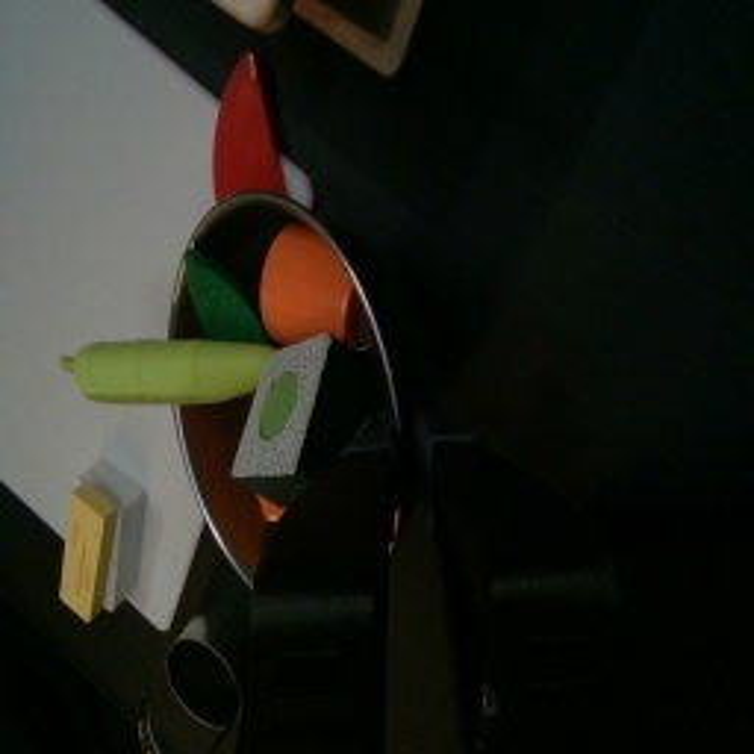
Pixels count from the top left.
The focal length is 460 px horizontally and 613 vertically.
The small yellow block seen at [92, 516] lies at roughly 24.7 centimeters from the camera.
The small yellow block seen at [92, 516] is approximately 2.6 centimeters in width.
